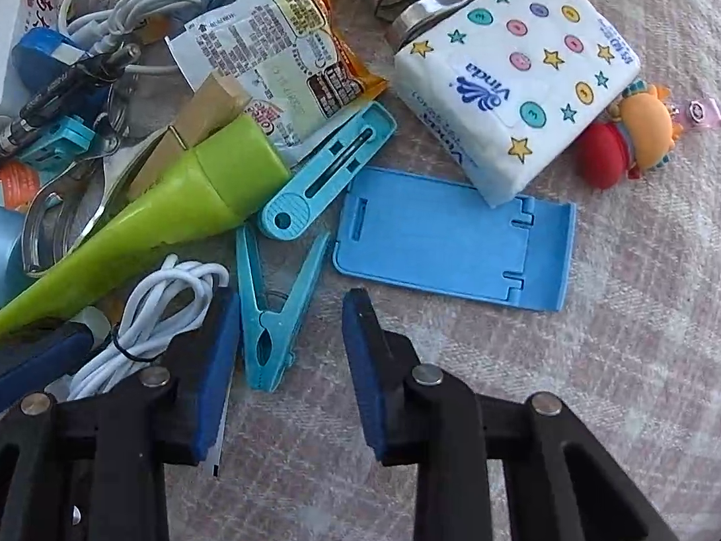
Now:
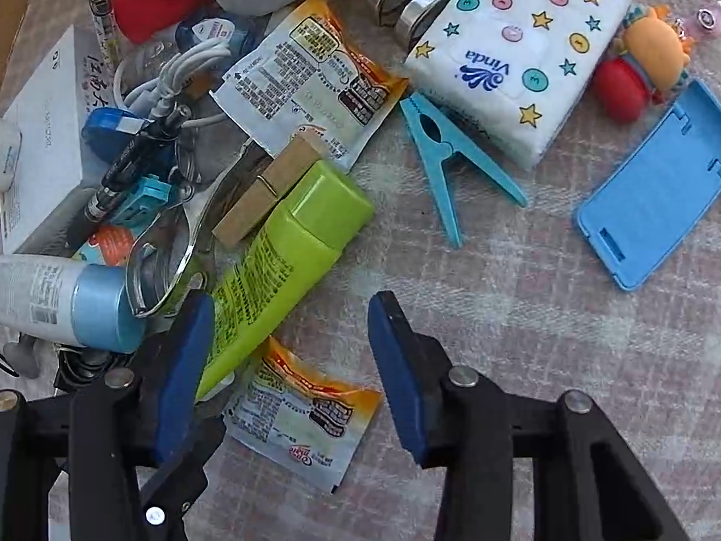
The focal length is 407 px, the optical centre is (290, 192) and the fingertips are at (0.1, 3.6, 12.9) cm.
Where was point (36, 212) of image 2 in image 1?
out of view
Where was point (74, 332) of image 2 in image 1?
out of view
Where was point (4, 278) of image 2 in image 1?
out of view
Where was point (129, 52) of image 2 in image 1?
out of view
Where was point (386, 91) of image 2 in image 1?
[361, 87]
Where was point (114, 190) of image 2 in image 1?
[31, 124]
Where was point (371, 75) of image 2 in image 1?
[349, 66]
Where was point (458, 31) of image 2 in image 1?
[464, 41]
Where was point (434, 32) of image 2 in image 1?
[437, 34]
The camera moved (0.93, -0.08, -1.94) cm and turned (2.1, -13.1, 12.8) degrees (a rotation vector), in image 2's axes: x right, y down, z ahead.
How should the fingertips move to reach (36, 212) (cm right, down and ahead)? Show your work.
Same point in image 1: out of view, so can't triangulate
Depth by eye ≈ 20.2 cm
Right of the camera ≈ -14.6 cm
Down from the camera ≈ 1.1 cm
Offset = (right, down, depth) - fingertips = (-14.6, 1.1, 20.2) - (0.1, 3.6, 12.9) = (-14.7, -2.5, 7.3) cm
Would the fingertips close on that exact spot? no
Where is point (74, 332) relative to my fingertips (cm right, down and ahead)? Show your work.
Same point in image 1: out of view, so can't triangulate
Depth by eye ≈ 16.8 cm
Right of the camera ≈ -10.4 cm
Down from the camera ≈ 6.7 cm
Offset = (right, down, depth) - fingertips = (-10.4, 6.7, 16.8) - (0.1, 3.6, 12.9) = (-10.5, 3.1, 3.9) cm
Would the fingertips close on that exact spot? no
